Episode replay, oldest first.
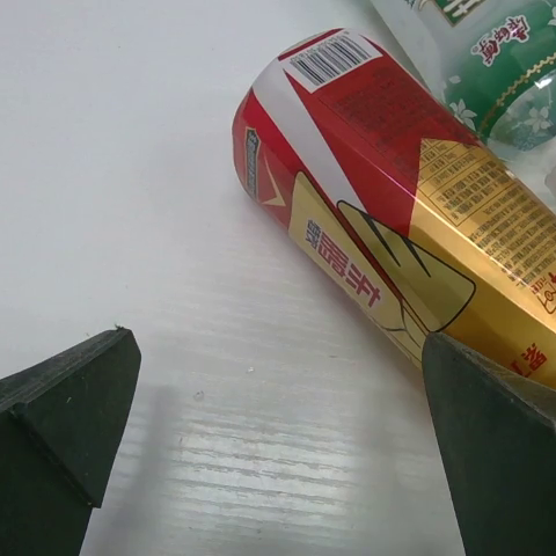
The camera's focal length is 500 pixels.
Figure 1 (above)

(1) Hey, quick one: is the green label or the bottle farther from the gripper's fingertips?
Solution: green label
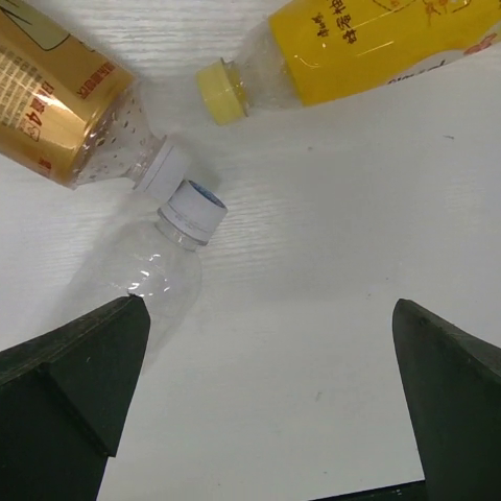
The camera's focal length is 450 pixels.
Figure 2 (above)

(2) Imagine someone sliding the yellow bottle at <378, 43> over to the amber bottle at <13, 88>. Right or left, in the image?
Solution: left
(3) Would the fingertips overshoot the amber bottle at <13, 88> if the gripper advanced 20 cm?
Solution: Yes.
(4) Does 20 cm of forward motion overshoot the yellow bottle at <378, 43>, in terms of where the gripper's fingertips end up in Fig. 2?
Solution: Yes.
